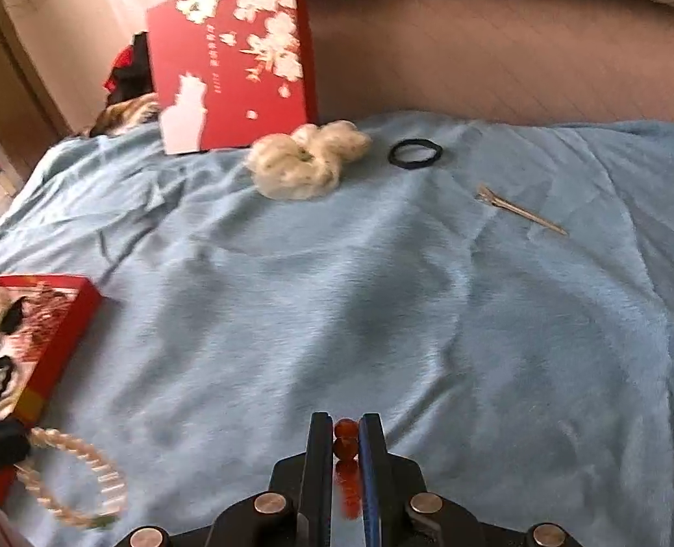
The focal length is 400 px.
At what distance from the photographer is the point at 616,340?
0.677 ft

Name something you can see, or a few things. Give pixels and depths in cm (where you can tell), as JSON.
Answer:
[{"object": "cream scrunchie", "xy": [304, 159], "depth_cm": 38.5}, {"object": "red floral box lid", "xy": [236, 61], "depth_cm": 43.1}, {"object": "black hair tie", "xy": [415, 154]}, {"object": "metal hair clip", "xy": [519, 211], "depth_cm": 30.1}, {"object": "red bead bracelet", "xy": [347, 457]}, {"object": "open red jewelry box", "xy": [22, 347], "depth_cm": 28.2}]

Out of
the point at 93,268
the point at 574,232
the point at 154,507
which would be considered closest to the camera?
the point at 154,507

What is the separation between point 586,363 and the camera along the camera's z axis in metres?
0.205

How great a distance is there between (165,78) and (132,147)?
16.5cm

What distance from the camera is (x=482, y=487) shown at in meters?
0.175

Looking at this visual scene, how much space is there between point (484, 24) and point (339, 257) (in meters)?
0.348

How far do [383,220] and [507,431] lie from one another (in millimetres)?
187

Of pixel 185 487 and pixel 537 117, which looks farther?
pixel 537 117

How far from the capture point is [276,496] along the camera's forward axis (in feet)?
0.240

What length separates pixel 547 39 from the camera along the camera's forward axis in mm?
365

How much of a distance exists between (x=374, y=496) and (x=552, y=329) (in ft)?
0.649

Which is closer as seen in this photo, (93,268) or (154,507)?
(154,507)

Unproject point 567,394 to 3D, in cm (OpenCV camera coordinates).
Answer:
(13.5, 6.7, 19.6)

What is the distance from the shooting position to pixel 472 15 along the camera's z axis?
0.384m

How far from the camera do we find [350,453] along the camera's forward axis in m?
0.112

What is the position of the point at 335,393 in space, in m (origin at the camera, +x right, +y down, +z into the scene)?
(-0.001, 0.073, 0.234)

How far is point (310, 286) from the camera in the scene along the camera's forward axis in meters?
0.288
